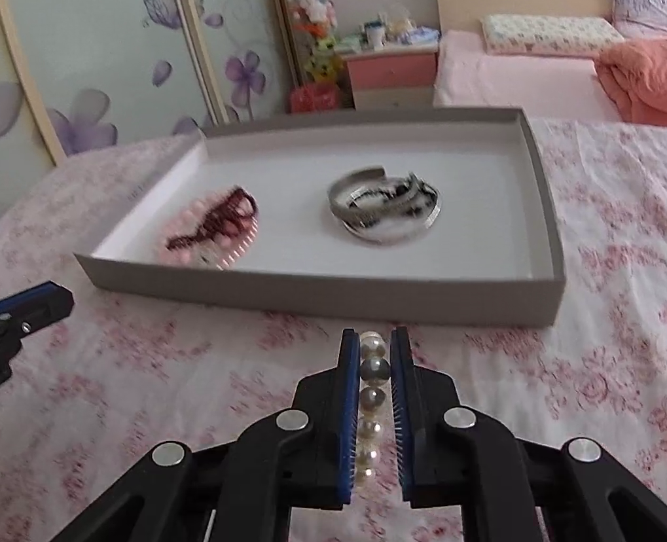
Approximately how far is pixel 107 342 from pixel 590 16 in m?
2.291

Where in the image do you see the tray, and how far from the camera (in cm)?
[310,296], 20.6 cm

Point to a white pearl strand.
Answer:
[372,433]

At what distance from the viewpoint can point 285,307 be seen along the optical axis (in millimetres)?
220

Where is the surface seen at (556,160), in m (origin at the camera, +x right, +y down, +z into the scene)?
(0.182, -0.089, 0.286)

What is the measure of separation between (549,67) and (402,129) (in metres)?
1.336

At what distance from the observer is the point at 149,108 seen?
48.91 inches

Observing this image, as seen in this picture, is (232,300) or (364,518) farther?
(232,300)

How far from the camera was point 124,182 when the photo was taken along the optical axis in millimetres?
431

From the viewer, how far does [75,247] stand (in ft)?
1.136

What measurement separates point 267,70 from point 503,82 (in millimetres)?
1250

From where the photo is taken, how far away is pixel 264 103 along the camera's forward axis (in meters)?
1.932

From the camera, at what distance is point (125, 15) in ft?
3.374

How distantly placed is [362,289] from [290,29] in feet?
7.276

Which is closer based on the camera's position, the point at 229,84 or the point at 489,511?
the point at 489,511

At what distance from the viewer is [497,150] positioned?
0.304 m

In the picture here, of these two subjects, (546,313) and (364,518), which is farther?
(546,313)

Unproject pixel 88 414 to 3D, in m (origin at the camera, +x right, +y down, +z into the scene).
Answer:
(-0.148, 0.087, 0.199)

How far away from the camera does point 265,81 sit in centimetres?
191.9
